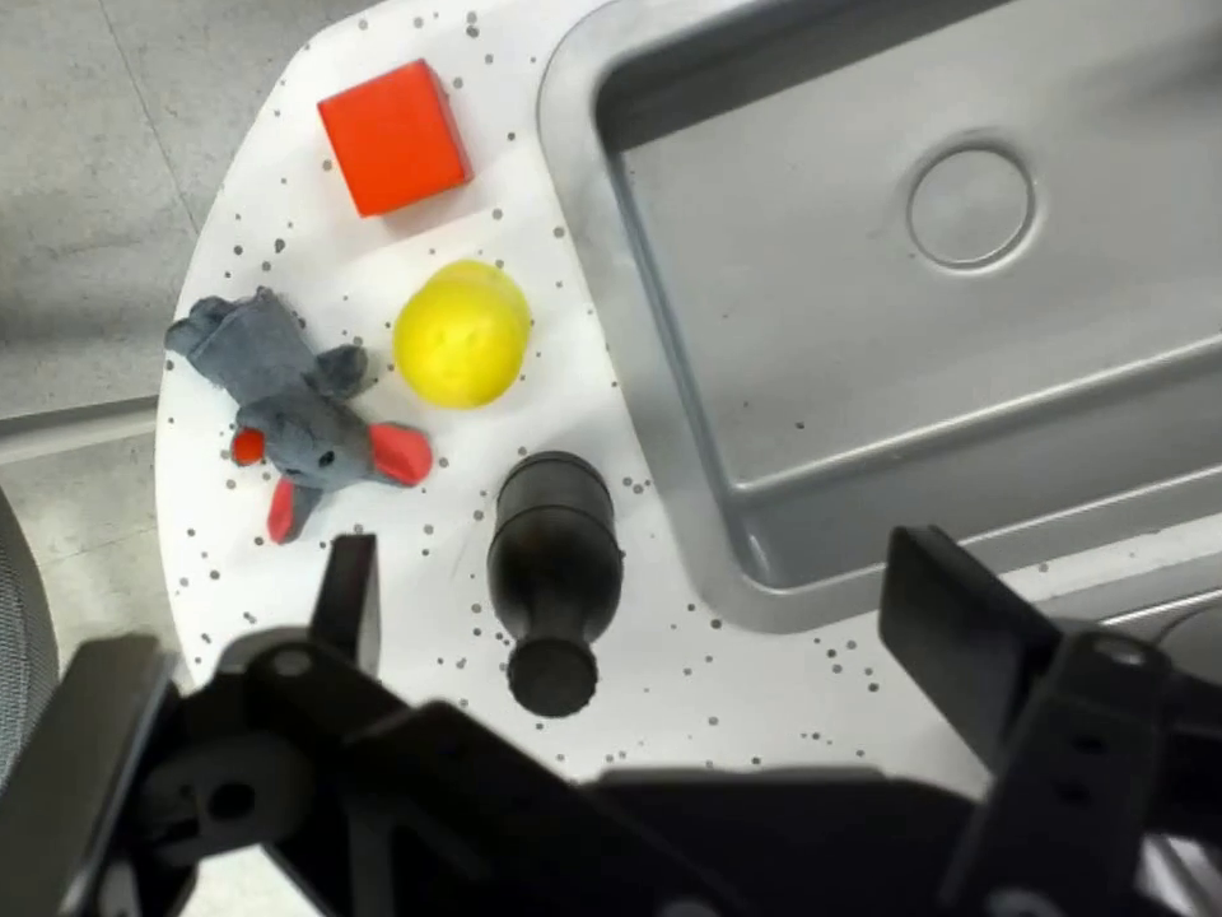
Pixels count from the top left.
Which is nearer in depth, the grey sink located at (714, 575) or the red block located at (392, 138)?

red block

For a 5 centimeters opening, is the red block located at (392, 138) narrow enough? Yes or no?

Yes.

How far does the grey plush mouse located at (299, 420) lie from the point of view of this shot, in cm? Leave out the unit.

24.5

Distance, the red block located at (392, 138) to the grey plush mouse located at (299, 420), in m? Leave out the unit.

0.075

